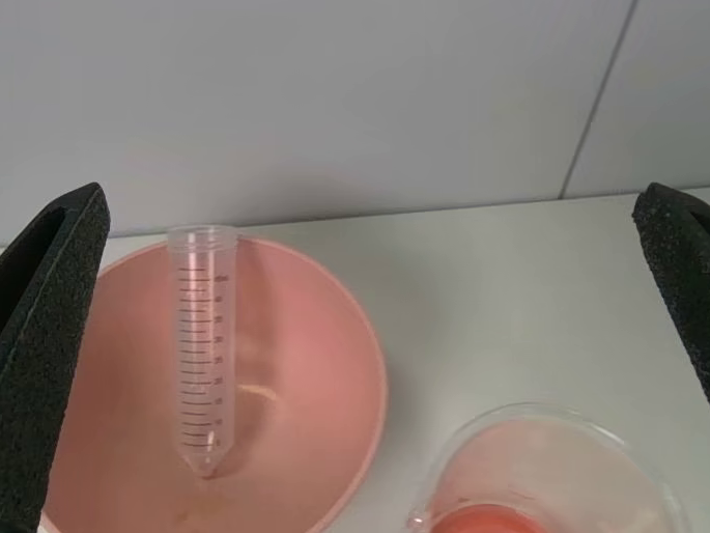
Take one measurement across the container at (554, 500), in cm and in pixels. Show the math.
Real size: about 7.6 cm
Opposite edges: (423, 492), (670, 492)
Size in the image = 670 - 423 = 247 px
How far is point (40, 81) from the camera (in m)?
0.313
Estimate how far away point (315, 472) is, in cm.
29.4
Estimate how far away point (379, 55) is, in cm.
32.0
